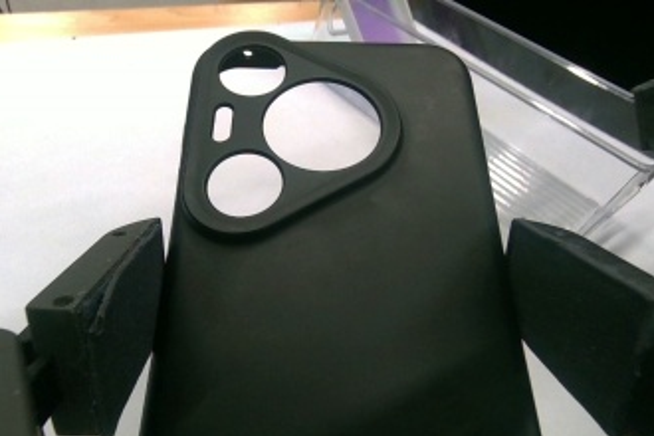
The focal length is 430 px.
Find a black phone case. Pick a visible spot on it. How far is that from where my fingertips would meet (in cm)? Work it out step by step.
Where the fingertips would meet: at (327, 245), depth: about 11.2 cm
Black phone case: at (339, 363), depth: about 7.5 cm
Forward = object depth - fingertip depth = 7.5 - 11.2 = -3.7 cm
Right of the fingertips: about -0.1 cm
Down from the fingertips: about 2.0 cm
Distance = sqrt(forward^2 + right^2 + down^2) = sqrt((-3.7)^2 + (-0.1)^2 + 2.0^2) = 4.2 cm
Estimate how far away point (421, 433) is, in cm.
7.0
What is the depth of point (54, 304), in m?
0.061
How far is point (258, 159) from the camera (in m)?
0.275
